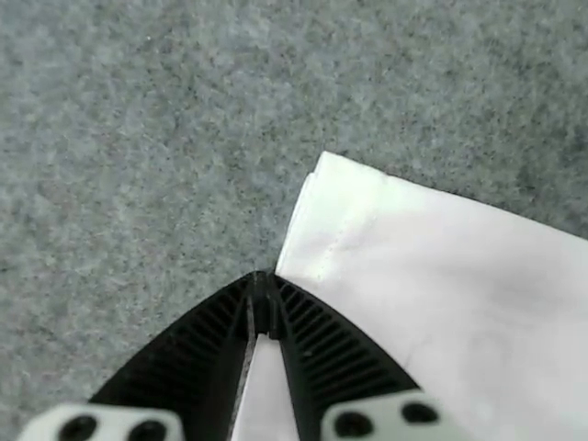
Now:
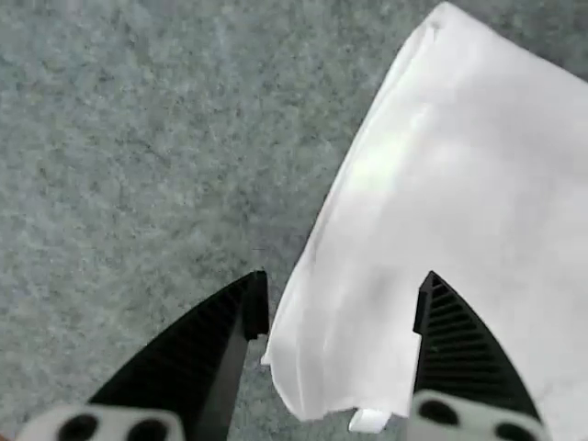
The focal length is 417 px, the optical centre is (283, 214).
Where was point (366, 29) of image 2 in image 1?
[267, 191]
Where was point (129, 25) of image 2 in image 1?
[35, 213]
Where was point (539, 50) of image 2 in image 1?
[457, 190]
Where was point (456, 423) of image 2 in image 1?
on the gripper
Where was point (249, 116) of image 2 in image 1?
[158, 288]
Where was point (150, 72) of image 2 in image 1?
[55, 254]
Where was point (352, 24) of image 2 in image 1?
[252, 188]
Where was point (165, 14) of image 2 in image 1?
[69, 199]
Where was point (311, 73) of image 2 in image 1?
[218, 238]
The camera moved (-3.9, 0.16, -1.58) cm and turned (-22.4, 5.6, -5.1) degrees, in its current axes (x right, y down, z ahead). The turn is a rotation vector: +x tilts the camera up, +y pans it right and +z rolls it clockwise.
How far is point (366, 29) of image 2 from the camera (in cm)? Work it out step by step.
Match in image 1: (267, 191)
Lens distortion: small
Corrected for the turn = (267, 191) rotated by (22.4, -5.6, 5.1) degrees = (232, 10)
Disparity in x = 232 - 366 = -134 px
Pixels from centre = 232 - 283 = -51 px
Depth = (focal length * move right - pixels from centre * move ahead) / disparity = (417 * (-3.9) - (-51) * (-1.58)) / (-134) = (-1626.3 - 80.58) / (-134) = -1706.88 / (-134) = 12.7 cm
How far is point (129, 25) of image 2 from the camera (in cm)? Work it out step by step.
Match in image 1: (35, 213)
Lens distortion: small
Corrected for the turn = (35, 213) rotated by (22.4, -5.6, 5.1) degrees = (-43, 5)
Disparity in x = -43 - 129 = -172 px
Pixels from centre = -43 - 283 = -326 px
Depth = (focal length * move right - pixels from centre * move ahead) / disparity = (417 * (-3.9) - (-326) * (-1.58)) / (-172) = (-1626.3 - 515.08) / (-172) = -2141.38 / (-172) = 12.4 cm
